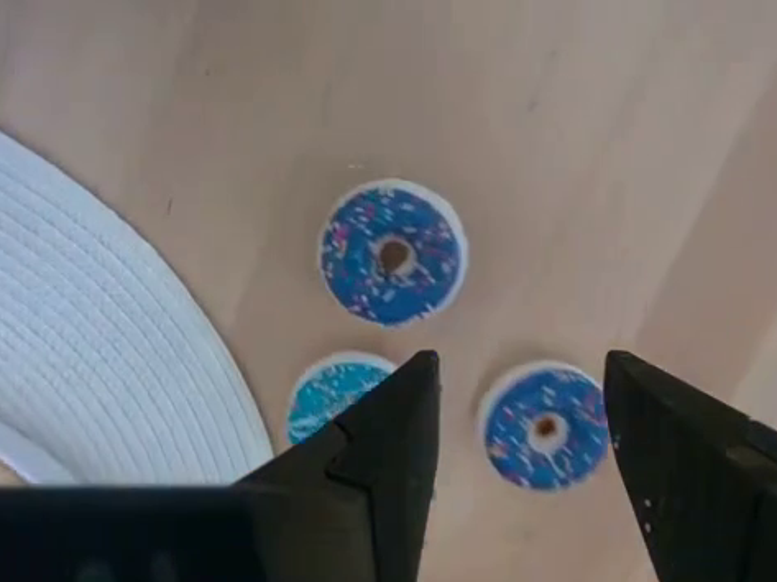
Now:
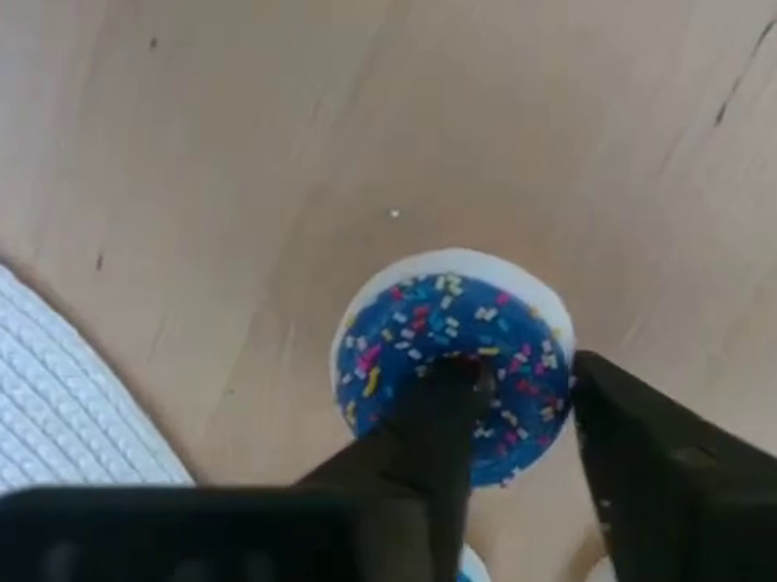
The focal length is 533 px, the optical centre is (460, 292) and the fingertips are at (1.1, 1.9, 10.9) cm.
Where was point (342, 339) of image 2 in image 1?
[326, 226]
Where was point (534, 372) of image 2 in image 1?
[438, 242]
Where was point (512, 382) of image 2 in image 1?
[425, 250]
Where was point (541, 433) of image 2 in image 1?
[443, 280]
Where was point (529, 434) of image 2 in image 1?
[436, 281]
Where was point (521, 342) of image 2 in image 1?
[425, 223]
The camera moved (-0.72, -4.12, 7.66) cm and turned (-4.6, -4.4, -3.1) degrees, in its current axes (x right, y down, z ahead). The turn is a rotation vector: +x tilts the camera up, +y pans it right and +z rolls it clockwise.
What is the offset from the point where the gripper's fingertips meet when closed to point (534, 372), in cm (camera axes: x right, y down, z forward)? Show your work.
Same point in image 1: (438, 242)
Lens distortion: small
Corrected for the turn = (438, 242) rotated by (4.6, 4.4, 3.1) degrees = (483, 198)
Shift in y = 198 - 372 = -174 px
Pixels from centre = 198 - 292 = -94 px
Depth = (focal length × move down - pixels from centre × move ahead) / shift = (533 × (-4.12) - (-94) × 7.66) / (-174) = (-2195.96 - (-720.04)) / (-174) = -1475.92 / (-174) = 8.5 cm
Right of the camera = (x - centre x) × depth / focal length = (534 - 460) × 8.5 / 533 = 1.2 cm
Down from the camera = (y - centre y) × depth / focal length = (372 - 292) × 8.5 / 533 = 1.3 cm
From the fingertips = (right, down, depth) - fingertips = (1.2, 1.3, 8.5) - (1.1, 1.9, 10.9) = (0.1, -0.6, -2.4) cm
Between the fingers? maybe
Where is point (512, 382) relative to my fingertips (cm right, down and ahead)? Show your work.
Same point in image 1: (425, 250)
Lens distortion: small
Corrected for the turn = (425, 250) rotated by (4.6, 4.4, 3.1) degrees = (469, 206)
Shift in y = 206 - 382 = -176 px
Pixels from centre = 206 - 292 = -86 px
Depth = (focal length × move down - pixels from centre × move ahead) / shift = (533 × (-4.12) - (-86) × 7.66) / (-176) = (-2195.96 - (-658.76)) / (-176) = -1537.2 / (-176) = 8.7 cm
Right of the camera = (x - centre x) × depth / focal length = (512 - 460) × 8.7 / 533 = 0.8 cm
Down from the camera = (y - centre y) × depth / focal length = (382 - 292) × 8.7 / 533 = 1.5 cm
From the fingertips = (right, down, depth) - fingertips = (0.8, 1.5, 8.7) - (1.1, 1.9, 10.9) = (-0.3, -0.4, -2.2) cm
Between the fingers? maybe
